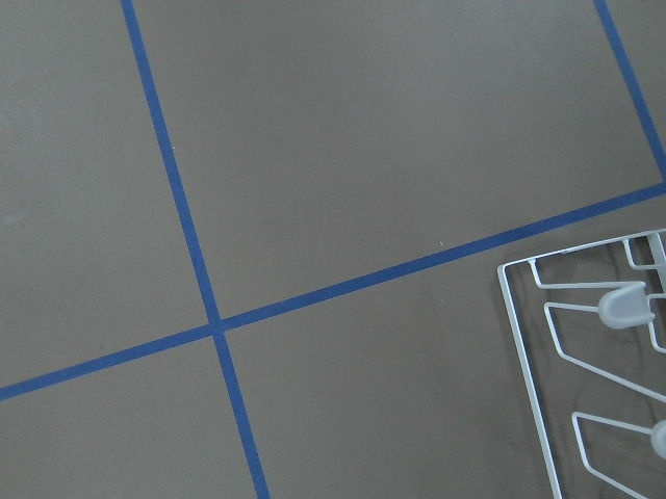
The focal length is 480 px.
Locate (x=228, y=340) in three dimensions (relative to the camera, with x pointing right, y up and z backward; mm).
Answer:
(-90, -77, -416)

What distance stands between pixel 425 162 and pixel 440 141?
2.3 centimetres

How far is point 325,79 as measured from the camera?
1.424ft

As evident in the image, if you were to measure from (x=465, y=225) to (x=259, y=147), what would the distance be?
0.193 m

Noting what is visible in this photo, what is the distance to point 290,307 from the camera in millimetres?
417

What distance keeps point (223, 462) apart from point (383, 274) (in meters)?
0.208

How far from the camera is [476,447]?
0.397 metres

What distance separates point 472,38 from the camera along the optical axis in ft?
1.415

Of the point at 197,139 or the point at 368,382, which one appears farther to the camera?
the point at 197,139

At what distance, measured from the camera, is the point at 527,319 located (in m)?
0.406

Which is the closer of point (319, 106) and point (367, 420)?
point (367, 420)

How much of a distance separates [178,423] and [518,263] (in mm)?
320

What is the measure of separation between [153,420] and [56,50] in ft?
1.149

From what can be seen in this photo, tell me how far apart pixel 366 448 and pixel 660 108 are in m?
0.386

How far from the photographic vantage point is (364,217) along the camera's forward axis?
16.56 inches

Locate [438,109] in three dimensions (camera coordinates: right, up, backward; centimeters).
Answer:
(9.3, 12.6, -42.7)

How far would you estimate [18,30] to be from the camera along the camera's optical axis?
1.482ft

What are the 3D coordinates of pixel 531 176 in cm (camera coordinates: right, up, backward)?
(17.1, 6.5, -41.8)

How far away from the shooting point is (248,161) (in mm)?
430

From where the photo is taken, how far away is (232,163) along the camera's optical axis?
430 mm

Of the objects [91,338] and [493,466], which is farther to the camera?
[91,338]
